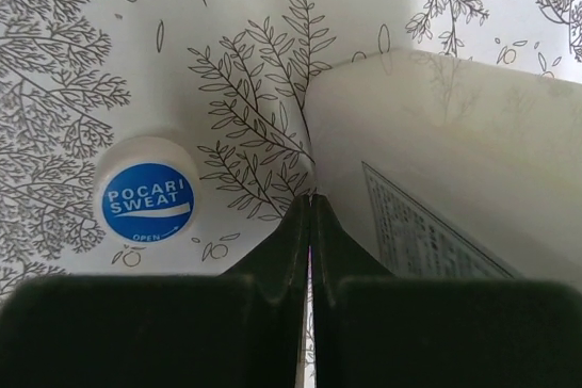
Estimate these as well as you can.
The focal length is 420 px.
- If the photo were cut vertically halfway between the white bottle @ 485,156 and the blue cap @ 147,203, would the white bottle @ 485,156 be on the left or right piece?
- Right.
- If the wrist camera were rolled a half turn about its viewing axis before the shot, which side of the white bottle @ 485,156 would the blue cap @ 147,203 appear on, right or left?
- Right.
